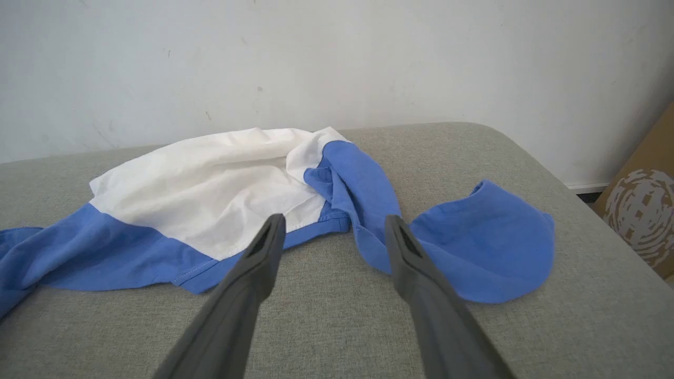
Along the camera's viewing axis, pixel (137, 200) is 245 mm out.
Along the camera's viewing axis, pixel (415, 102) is 540 mm out.
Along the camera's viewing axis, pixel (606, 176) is 688 mm out.
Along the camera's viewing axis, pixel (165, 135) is 581 mm out.
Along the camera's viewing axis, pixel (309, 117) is 558 mm out.
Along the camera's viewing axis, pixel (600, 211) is 692 mm out.
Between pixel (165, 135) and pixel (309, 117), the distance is 333 mm.
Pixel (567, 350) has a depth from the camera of 177 mm.
